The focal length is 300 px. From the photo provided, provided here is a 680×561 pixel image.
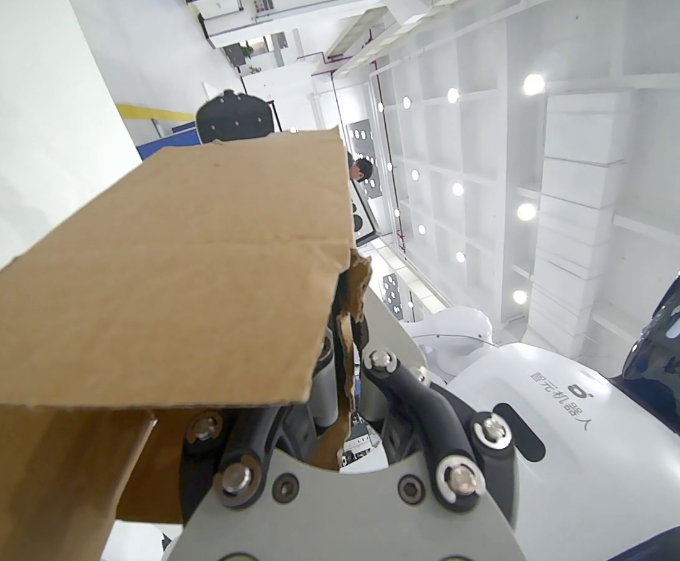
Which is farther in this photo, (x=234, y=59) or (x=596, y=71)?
(x=234, y=59)

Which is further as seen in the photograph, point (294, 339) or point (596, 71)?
point (596, 71)

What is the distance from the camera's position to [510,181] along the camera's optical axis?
5.402 metres

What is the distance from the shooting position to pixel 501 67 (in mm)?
4739

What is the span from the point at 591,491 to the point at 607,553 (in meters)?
0.051

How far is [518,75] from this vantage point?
187.13 inches

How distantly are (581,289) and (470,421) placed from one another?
6.455 m

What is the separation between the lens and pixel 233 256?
0.243ft

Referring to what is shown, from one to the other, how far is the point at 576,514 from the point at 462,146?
6.710 m

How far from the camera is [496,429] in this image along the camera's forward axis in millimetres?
71

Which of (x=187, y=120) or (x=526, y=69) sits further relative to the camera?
(x=526, y=69)

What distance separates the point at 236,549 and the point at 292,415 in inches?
1.18

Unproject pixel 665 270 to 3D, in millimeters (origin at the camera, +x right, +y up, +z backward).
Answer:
(5041, 160, -4140)

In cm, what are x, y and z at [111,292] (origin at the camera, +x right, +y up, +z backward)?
(-5.2, -0.3, -6.7)

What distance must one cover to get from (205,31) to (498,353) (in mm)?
7209

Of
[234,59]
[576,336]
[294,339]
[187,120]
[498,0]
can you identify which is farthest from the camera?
[234,59]

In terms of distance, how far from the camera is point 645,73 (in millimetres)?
3568

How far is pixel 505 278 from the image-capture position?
5990mm

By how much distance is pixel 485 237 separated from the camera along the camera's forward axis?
615.8 cm

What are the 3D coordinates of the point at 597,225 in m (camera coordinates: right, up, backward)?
(4.232, 0.899, -4.587)

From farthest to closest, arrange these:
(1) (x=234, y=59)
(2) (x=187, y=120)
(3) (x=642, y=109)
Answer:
(1) (x=234, y=59) > (3) (x=642, y=109) > (2) (x=187, y=120)

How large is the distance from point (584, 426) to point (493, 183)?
6272 mm

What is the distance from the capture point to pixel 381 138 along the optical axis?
7.678 metres
